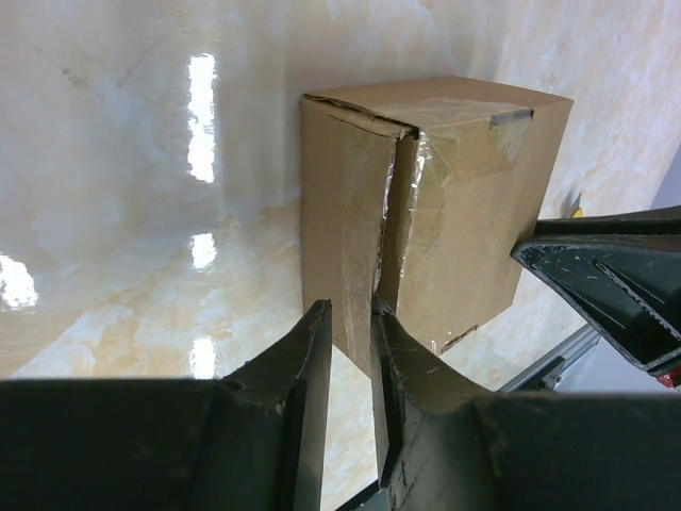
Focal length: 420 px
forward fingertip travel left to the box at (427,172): 2 cm
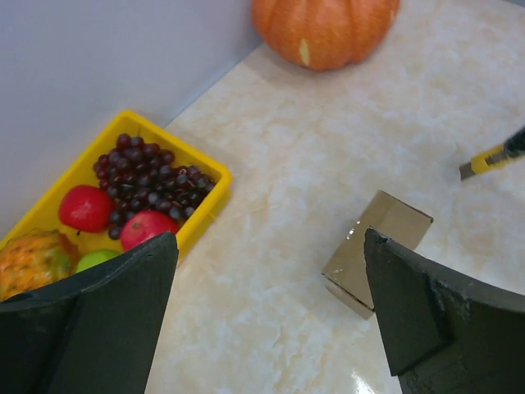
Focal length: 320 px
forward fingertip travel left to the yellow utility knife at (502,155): 17 cm
